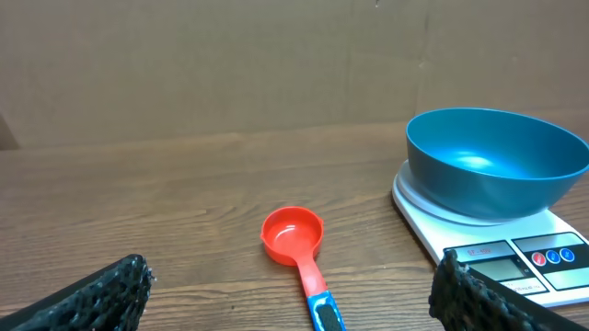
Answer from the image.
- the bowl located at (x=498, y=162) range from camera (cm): 36.9
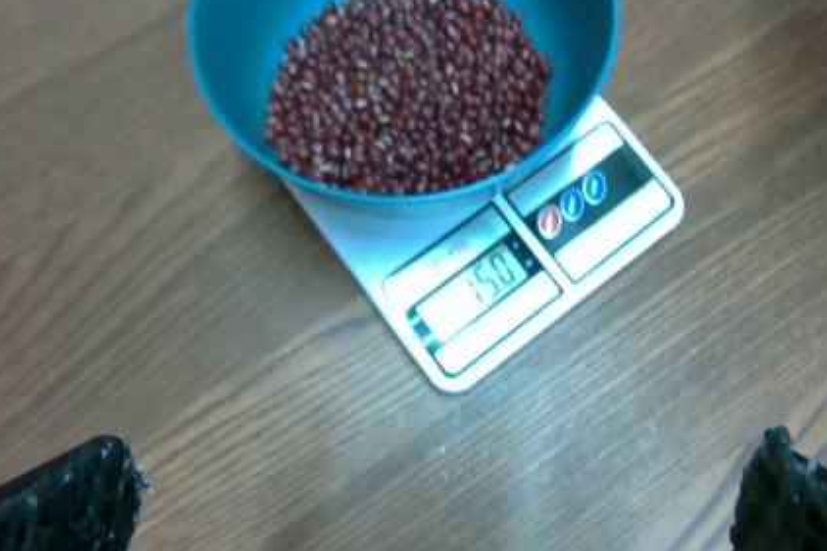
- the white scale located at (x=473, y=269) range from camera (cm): 30.1
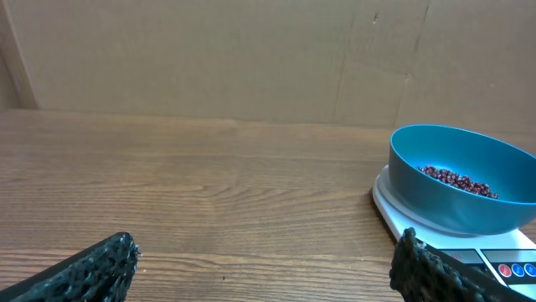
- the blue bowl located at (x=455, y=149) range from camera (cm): 38.1
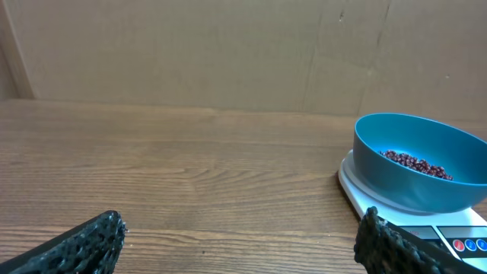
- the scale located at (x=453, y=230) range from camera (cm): 29.0
